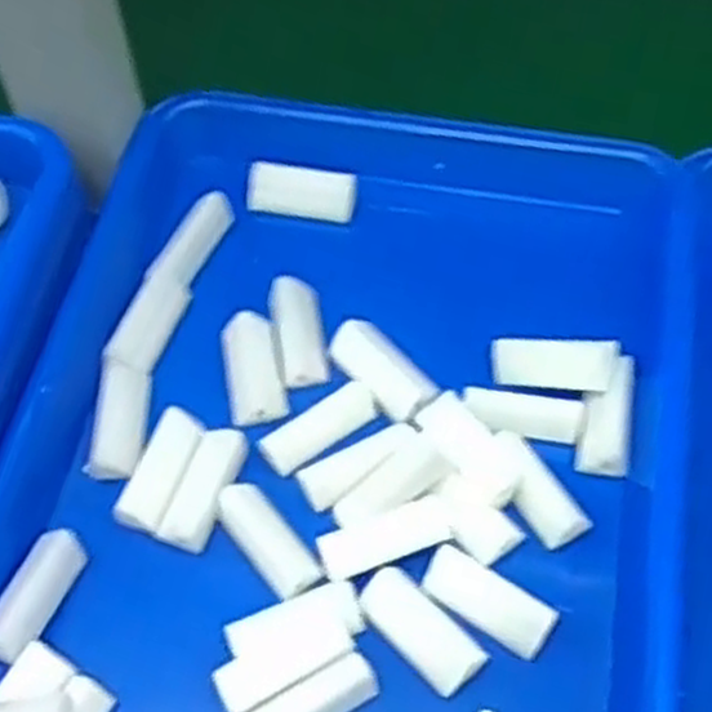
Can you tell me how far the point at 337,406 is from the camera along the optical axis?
40.4cm

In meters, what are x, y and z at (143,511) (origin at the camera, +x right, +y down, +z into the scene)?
(-0.079, 0.058, 0.379)

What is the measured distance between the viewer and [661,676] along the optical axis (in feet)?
1.064

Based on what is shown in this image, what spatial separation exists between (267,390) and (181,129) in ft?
0.447

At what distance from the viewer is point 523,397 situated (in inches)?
15.79

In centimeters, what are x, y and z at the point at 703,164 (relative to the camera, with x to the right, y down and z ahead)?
(15.2, -8.4, 45.2)

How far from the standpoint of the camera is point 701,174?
0.452 metres

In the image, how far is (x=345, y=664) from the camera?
1.117 feet

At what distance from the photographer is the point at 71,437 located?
402 millimetres

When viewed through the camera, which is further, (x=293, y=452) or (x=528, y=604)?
(x=293, y=452)

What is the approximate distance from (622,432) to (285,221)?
0.591 ft

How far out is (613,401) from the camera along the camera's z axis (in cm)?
39.2

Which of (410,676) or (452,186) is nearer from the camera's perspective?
(410,676)

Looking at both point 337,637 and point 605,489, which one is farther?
point 605,489

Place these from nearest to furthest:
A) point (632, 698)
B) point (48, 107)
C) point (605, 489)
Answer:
point (632, 698) → point (605, 489) → point (48, 107)

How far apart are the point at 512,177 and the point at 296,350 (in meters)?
0.133

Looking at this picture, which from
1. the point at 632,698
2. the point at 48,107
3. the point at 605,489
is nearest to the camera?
the point at 632,698

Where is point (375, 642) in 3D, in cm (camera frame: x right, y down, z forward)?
(0.7, 10.0, 35.3)

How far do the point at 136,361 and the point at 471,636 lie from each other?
0.564ft

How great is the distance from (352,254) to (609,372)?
0.135 metres

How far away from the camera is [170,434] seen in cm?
39.2

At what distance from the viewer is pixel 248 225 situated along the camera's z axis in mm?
467

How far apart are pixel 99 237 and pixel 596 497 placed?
0.229 meters
